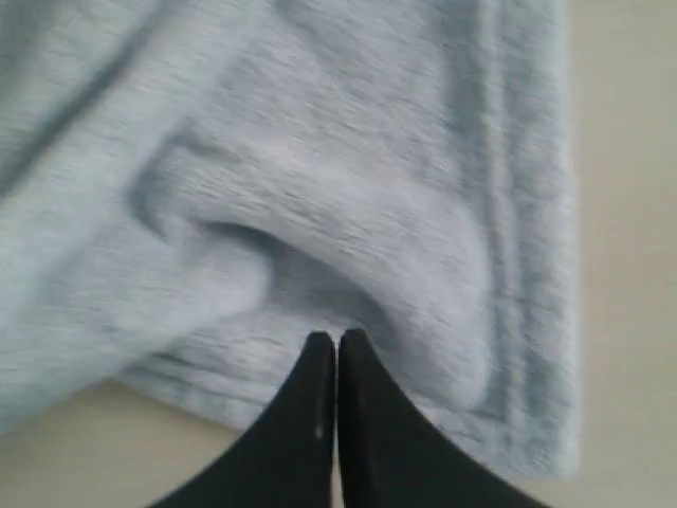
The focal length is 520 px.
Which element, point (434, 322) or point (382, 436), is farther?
point (434, 322)

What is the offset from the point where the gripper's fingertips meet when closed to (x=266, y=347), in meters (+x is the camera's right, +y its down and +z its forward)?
(-0.021, 0.003, 0.041)

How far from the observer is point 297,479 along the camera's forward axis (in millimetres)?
64

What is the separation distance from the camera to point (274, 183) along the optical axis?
0.493ft

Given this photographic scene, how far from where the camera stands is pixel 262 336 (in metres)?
0.16

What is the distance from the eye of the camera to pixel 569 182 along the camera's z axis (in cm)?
15.1

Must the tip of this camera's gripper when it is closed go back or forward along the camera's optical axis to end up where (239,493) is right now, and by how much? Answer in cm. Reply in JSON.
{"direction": "back", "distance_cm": 6.0}

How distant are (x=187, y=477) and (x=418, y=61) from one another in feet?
0.49

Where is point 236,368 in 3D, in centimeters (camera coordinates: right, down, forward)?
(-3.1, 4.2, 16.2)

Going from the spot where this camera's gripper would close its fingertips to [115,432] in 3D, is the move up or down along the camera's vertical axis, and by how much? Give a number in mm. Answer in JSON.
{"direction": "down", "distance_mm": 33}

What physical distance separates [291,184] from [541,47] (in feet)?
0.26

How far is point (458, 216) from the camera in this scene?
0.502 ft

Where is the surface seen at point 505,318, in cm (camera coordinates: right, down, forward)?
(5.0, 2.5, 15.6)

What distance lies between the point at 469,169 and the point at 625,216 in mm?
47

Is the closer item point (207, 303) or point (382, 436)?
point (382, 436)

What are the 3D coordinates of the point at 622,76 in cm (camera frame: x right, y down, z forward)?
(7.8, -4.3, 14.5)

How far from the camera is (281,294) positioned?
162 mm

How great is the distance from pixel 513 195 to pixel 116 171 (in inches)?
4.56

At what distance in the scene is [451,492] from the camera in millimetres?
62

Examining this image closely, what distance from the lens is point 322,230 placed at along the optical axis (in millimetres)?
150

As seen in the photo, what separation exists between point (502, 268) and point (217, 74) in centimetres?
10.1

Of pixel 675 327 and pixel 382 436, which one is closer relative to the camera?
pixel 382 436

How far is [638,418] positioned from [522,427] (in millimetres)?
36

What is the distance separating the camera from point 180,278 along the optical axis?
15.8 centimetres

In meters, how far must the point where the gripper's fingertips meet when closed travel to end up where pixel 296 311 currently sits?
0.04
